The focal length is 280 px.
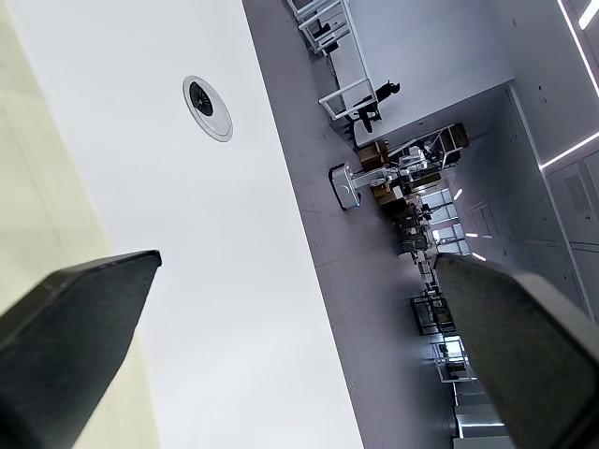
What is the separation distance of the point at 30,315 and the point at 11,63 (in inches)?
5.66

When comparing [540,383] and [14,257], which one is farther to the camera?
[14,257]

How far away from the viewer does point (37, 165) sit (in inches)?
4.86

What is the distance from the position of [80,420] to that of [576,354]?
9.8cm

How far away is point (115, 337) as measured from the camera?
0.075 meters

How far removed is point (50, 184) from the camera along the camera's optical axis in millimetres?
126

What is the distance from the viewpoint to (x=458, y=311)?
0.085 m

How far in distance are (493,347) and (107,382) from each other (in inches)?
3.80

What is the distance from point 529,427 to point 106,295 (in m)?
0.098

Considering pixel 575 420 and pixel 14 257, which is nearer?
pixel 575 420

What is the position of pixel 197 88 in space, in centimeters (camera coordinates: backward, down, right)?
(-26.1, -13.9, -9.2)

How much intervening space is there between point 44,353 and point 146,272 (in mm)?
39

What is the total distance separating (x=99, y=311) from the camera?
6.8 centimetres

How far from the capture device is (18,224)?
110 millimetres

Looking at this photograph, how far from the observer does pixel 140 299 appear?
8.7cm

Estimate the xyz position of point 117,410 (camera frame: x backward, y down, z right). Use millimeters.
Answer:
(-124, 74, -79)

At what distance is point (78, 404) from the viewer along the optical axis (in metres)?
0.061

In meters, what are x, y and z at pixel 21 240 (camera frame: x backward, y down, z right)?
(-0.110, 0.000, -0.108)

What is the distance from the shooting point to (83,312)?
0.062 m
